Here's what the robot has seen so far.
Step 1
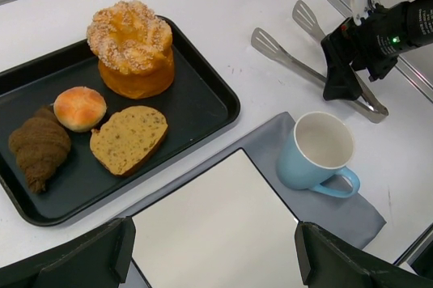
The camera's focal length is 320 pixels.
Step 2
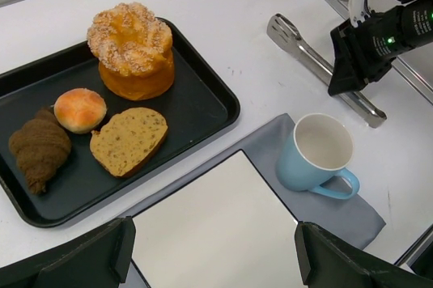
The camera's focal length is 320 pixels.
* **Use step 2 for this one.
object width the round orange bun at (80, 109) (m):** 0.063
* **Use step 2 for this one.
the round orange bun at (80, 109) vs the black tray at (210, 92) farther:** black tray
